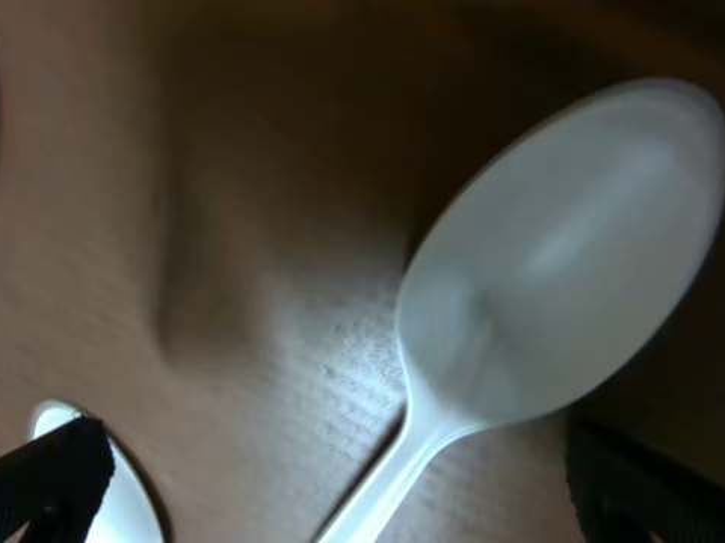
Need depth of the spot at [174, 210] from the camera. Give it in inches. 3.8 in
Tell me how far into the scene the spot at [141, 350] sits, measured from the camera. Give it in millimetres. 110 mm
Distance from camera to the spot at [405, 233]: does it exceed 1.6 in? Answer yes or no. yes
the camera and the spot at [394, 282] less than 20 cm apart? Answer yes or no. yes
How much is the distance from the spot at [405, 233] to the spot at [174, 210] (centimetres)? 4.6 cm
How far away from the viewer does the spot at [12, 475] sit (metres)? 0.067 m
